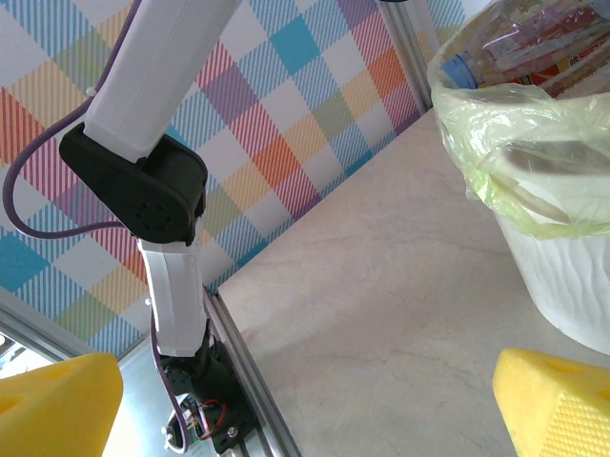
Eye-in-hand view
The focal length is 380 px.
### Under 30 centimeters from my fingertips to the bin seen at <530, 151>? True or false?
True.

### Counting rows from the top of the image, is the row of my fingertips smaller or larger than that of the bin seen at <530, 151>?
Larger.

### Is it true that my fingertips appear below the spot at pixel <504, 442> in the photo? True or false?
False.

